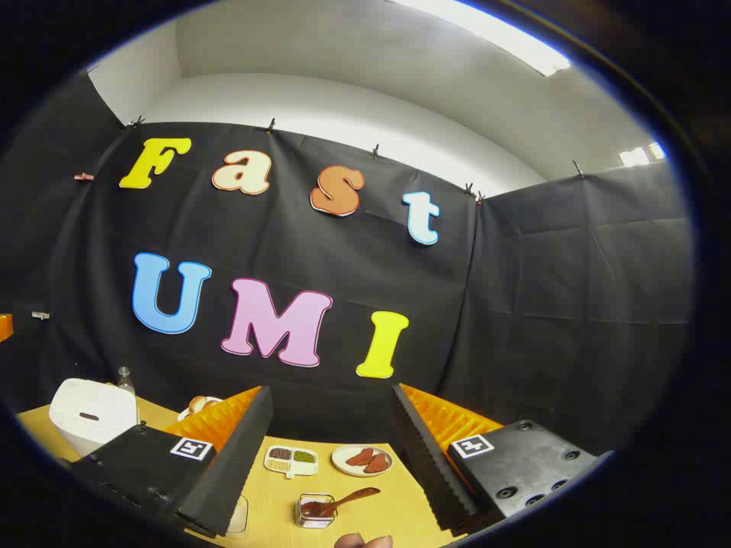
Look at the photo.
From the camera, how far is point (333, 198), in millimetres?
957

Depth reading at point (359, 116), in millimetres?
1329

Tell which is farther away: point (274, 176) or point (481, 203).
point (481, 203)

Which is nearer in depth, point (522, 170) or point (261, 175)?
point (261, 175)

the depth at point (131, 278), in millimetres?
607

